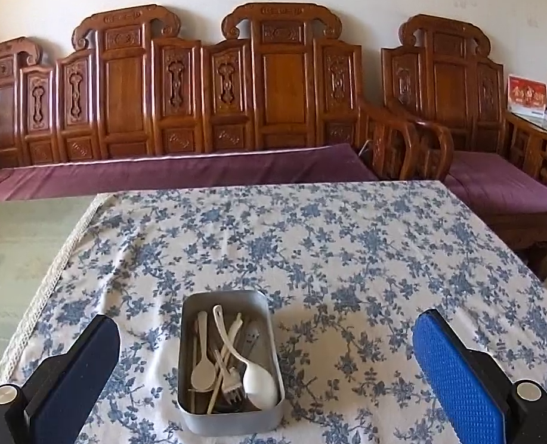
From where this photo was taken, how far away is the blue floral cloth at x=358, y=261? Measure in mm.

690 mm

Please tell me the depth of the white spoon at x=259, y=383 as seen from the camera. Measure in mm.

411 mm

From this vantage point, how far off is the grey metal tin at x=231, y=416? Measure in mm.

357 mm

